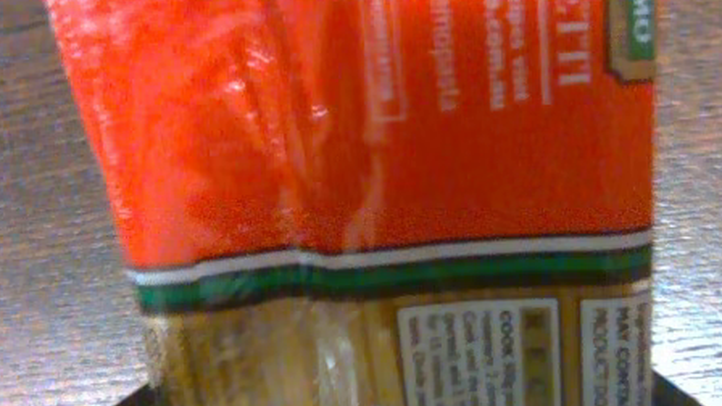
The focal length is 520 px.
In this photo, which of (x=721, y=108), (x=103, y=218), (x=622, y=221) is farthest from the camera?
(x=103, y=218)

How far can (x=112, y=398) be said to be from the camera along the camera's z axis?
0.378 feet

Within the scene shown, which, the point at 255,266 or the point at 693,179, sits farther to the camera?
the point at 693,179

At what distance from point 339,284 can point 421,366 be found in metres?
0.014

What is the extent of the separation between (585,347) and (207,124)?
5.1 cm

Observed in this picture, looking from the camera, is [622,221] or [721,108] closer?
[622,221]

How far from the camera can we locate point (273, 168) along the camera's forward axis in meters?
0.061

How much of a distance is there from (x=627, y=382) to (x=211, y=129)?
5.8 cm

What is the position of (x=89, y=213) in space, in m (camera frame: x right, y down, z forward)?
(-0.053, 0.002, 0.107)

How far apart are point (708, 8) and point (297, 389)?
3.38 inches

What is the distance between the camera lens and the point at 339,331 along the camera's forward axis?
0.062 m

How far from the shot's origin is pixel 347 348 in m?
0.063

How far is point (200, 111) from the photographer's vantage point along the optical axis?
62 mm

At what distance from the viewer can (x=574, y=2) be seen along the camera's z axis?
0.052 m

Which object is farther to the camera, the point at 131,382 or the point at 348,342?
the point at 131,382

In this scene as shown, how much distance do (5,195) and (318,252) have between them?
0.081m

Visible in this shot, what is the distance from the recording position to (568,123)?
54 millimetres

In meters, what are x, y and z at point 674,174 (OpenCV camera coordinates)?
(0.055, -0.005, 0.086)

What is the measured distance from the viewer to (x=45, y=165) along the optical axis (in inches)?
4.20

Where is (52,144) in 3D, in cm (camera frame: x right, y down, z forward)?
(-5.9, -1.1, 10.5)

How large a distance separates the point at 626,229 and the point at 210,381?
5.3 cm

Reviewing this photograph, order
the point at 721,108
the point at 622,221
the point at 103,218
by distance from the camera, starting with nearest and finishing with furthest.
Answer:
the point at 622,221 → the point at 721,108 → the point at 103,218

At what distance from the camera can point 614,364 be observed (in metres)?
0.059
